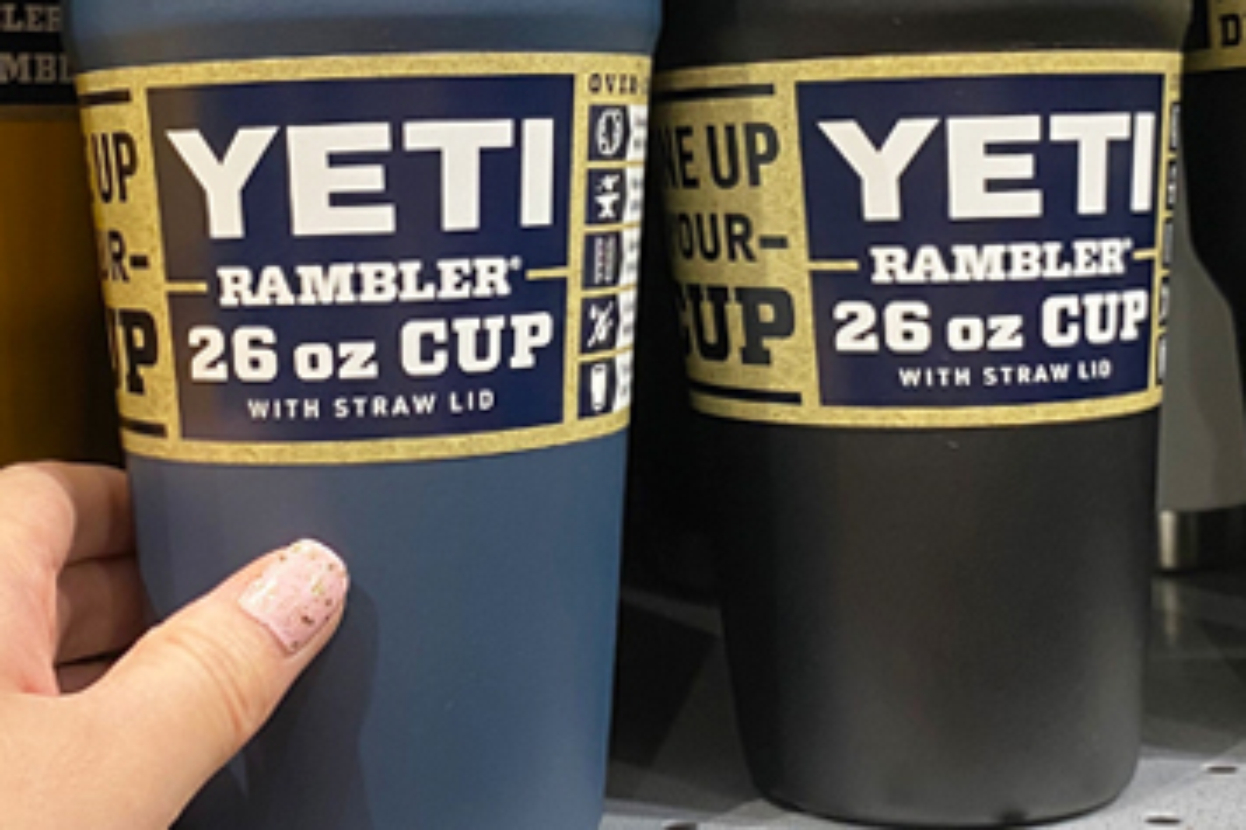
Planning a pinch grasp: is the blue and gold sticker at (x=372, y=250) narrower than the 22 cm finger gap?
yes
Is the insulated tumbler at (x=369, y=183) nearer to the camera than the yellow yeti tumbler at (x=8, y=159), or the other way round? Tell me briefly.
Pretty sure it's the insulated tumbler.
